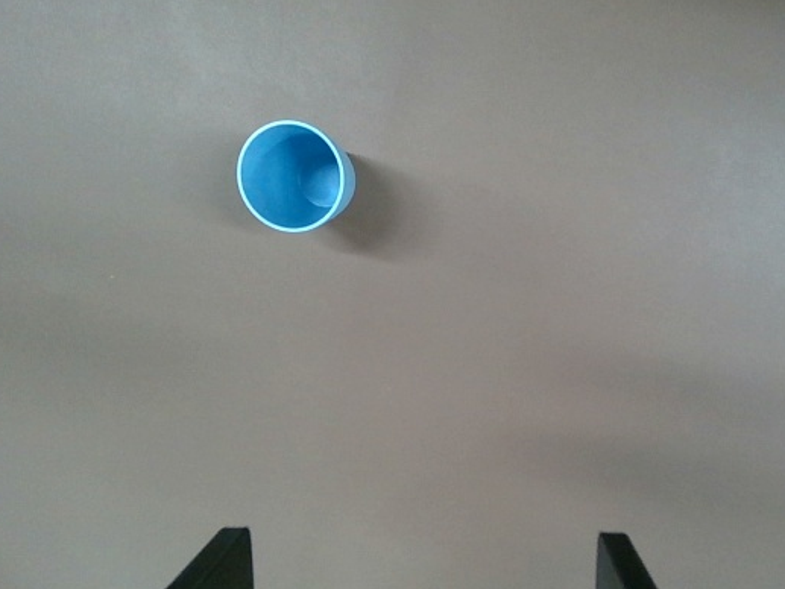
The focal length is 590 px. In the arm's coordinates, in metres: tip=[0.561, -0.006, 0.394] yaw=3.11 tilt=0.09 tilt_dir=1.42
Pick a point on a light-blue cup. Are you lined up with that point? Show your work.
Light-blue cup: at (298, 176)
Spot straight below the gripper: (457, 308)
Gap right in the image ≈ -0.140 m
Gap up in the image ≈ 0.121 m
Image right, in the arm's axes = (cos(yaw), sin(yaw)) = (cos(3.11), sin(3.11)) = (-1.000, 0.032)
Image up, in the arm's axes = (-sin(yaw), cos(yaw)) = (-0.032, -1.000)
Move = gap right × image right + gap up × image up = -0.140 × (-1.000, 0.032) + 0.121 × (-0.032, -1.000) = (0.136, -0.125) m
New position = tip + move = (0.561, -0.006) + (0.136, -0.125) = (0.697, -0.131) m
Length of the move = √(0.136² + (-0.125)²) = 0.185 m
Lined up (within 0.02 m)? 0.185 ≥ 0.02, so no
